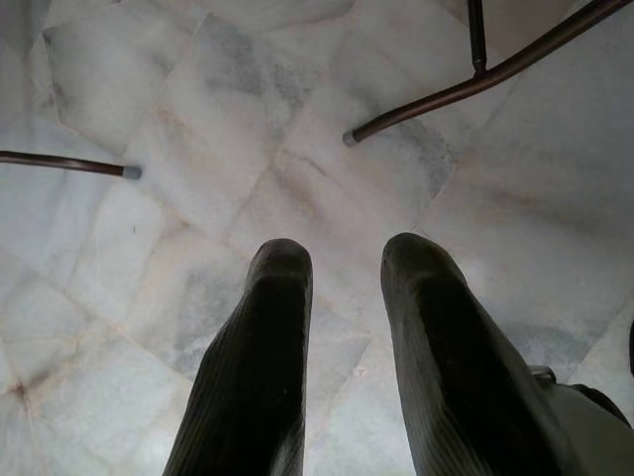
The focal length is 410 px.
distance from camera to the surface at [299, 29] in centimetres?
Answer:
Around 71.2 cm
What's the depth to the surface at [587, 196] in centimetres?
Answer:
Around 60.3 cm
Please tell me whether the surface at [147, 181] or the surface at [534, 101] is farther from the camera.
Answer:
The surface at [147, 181]
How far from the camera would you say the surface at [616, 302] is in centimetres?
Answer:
Around 58.9 cm
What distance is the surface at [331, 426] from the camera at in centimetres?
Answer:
Around 66.4 cm
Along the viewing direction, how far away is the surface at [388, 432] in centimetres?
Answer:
Around 64.6 cm
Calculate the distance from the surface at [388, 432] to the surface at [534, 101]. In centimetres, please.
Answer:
Around 57.2 cm
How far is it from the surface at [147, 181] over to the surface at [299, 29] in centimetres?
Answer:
Around 39.7 cm
